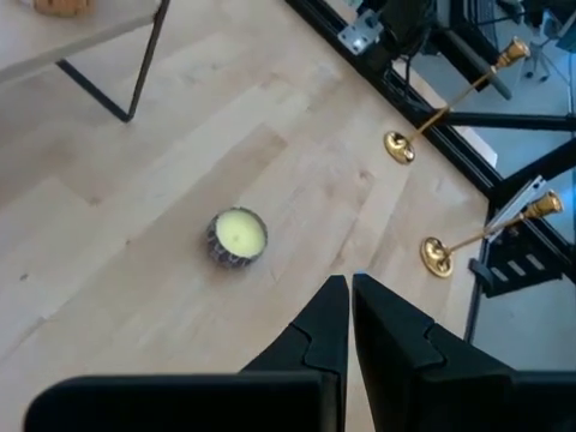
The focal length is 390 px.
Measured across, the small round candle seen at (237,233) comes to 6.2 centimetres.
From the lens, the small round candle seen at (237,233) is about 40.6 centimetres away.
